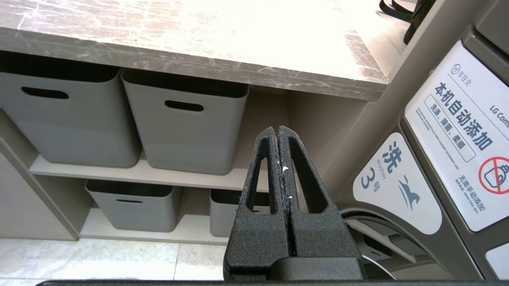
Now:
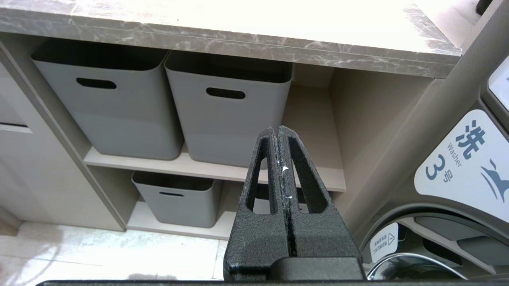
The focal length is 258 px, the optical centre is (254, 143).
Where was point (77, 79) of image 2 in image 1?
[22, 88]
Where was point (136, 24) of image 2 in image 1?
[93, 42]
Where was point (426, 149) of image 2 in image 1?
[361, 162]
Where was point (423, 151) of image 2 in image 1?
[360, 163]
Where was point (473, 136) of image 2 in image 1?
[394, 155]
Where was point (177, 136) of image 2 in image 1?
[134, 145]
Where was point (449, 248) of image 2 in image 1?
[383, 243]
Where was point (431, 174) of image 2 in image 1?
[365, 183]
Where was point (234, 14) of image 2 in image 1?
[191, 35]
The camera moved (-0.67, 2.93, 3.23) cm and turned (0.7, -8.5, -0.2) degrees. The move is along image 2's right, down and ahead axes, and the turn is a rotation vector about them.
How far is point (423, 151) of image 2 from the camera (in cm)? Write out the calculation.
Match in image 1: (360, 163)
Lens distortion: small
With the camera's turn undone = (360, 163) rotated by (-0.7, 8.5, 0.2) degrees = (408, 168)
Shift in y = 168 - 151 = 17 px
Pixels from centre = 168 - 143 = 25 px
Depth = (focal length · move down - pixels from centre · move ahead) / shift = (258 · 2.93 - 25 · 3.23) / 17 = (755.94 - 80.75) / 17 = 675.19 / 17 = 39.7 cm
